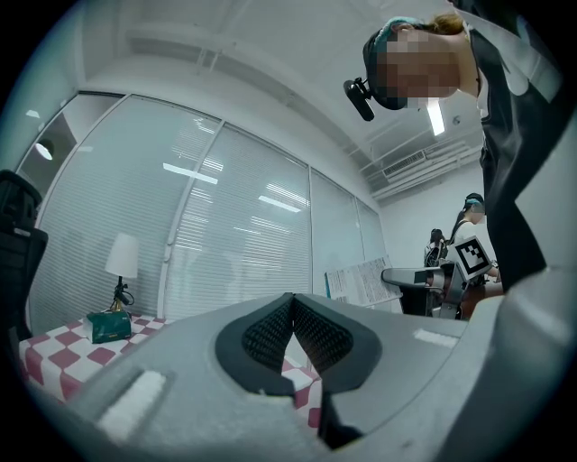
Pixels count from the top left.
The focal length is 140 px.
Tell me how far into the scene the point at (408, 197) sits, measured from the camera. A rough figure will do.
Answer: Along the camera's viewing axis, the point at (408, 197) is 261cm out.
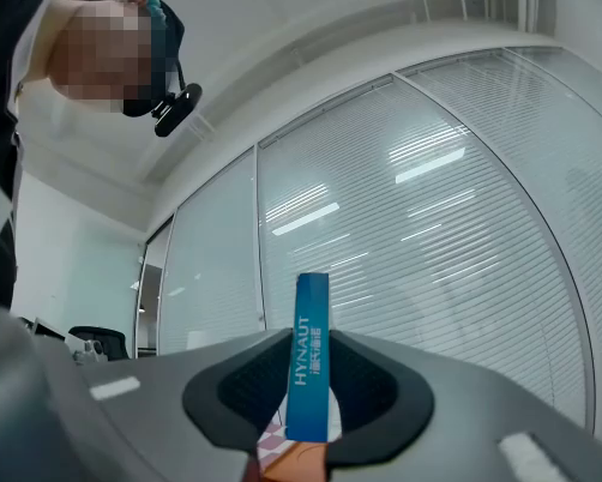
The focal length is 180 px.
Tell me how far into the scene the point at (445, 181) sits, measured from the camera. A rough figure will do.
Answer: Along the camera's viewing axis, the point at (445, 181) is 53cm out.
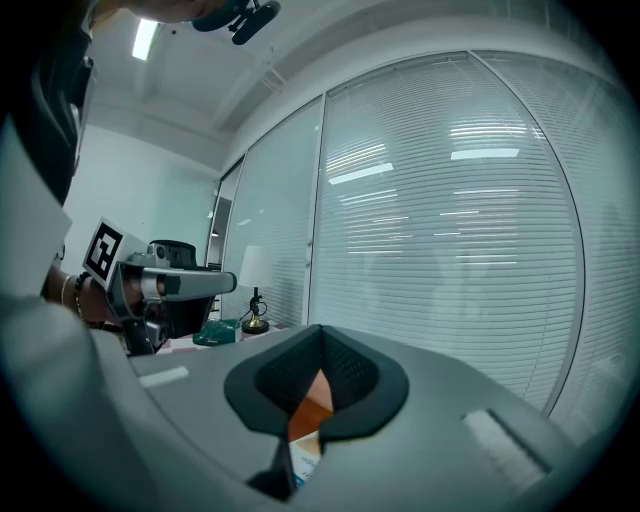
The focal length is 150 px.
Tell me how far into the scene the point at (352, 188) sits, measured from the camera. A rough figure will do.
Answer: Along the camera's viewing axis, the point at (352, 188) is 63cm out.
